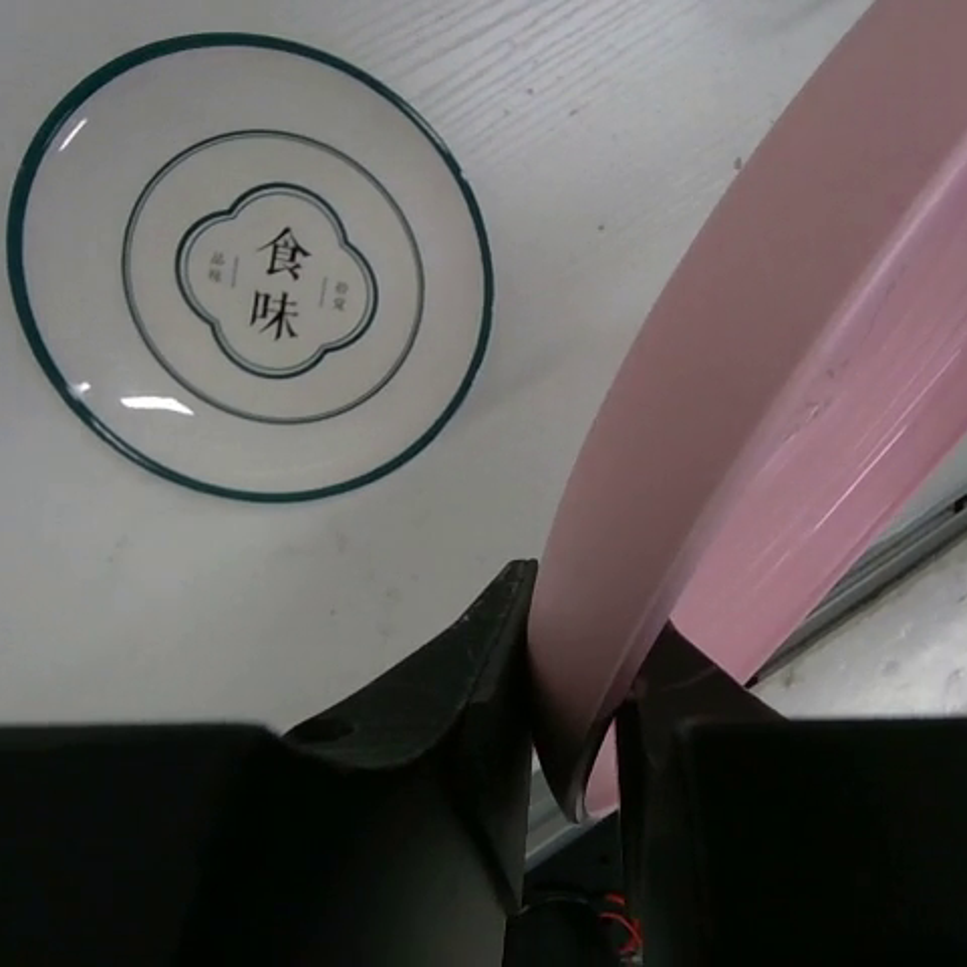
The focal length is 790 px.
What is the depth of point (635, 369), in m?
0.084
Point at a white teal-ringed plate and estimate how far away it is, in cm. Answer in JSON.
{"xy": [248, 246], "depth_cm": 31.7}
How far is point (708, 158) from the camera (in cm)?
35.5
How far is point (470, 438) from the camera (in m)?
0.362
